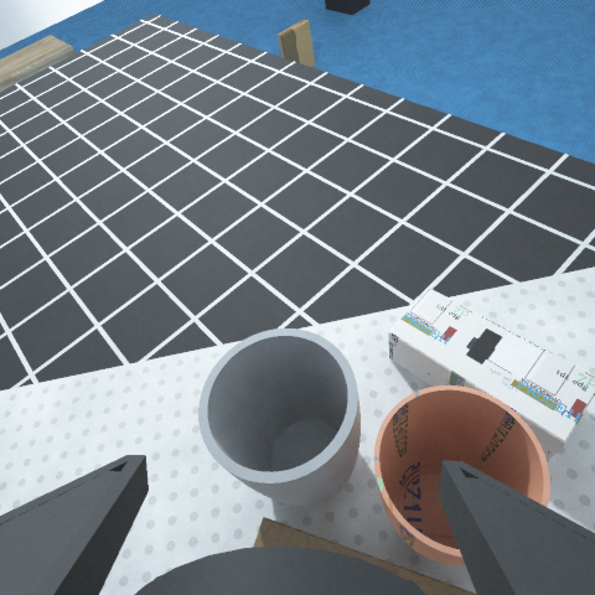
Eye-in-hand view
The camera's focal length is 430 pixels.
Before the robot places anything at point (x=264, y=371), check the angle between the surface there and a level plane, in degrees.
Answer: 87 deg.
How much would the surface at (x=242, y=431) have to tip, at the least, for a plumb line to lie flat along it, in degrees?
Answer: 6 deg.
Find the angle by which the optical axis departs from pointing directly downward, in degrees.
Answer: 38 deg.
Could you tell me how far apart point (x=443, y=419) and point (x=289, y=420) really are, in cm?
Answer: 10 cm.
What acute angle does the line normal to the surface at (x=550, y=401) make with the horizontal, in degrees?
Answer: 90 deg.
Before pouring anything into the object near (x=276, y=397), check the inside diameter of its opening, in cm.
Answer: 6 cm.
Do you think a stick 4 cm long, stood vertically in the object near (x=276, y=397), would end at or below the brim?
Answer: Yes.
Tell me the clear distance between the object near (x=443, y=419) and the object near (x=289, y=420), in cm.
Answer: 1 cm.
